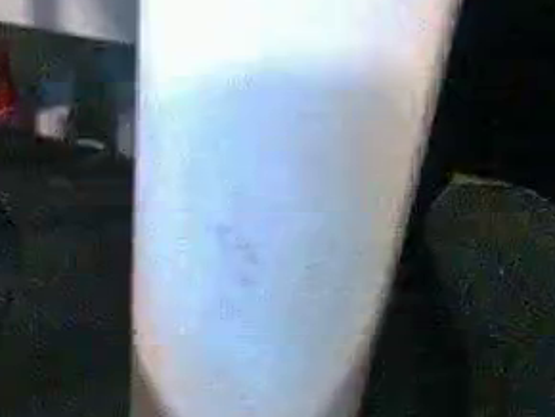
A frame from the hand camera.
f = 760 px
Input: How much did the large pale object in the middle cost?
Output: The photo doesn't show its price, so I can't tell.
Input: depth of the spot at pixel (x=554, y=395)
(Unit: mm) Just the number.
Output: 85
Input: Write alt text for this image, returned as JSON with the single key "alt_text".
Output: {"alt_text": "Blurry close-up of a pale bluish-white tapered object against a dark background"}
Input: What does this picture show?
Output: A blurry close-up of a pale, bluish-white object that narrows toward the bottom, set against a dark, cluttered background with a bit of red at the left edge.
